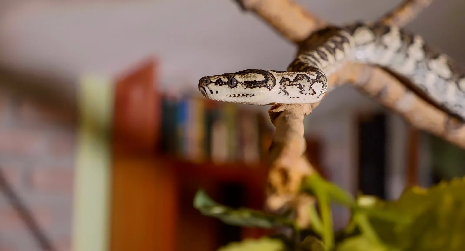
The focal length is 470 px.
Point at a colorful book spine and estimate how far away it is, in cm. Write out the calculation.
Location: (195, 130)
Endpoints: (195, 162), (196, 97)
Size in pixels = sqrt((196 - 195)**2 + (162 - 97)**2) = 65 px
True size ~ 20.0 cm
Depth = focal length * true size / size in pixels = 470 * 20.0 / 65 = 144.6 cm
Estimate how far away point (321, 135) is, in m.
2.12
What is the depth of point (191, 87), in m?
1.50
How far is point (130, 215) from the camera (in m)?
1.39
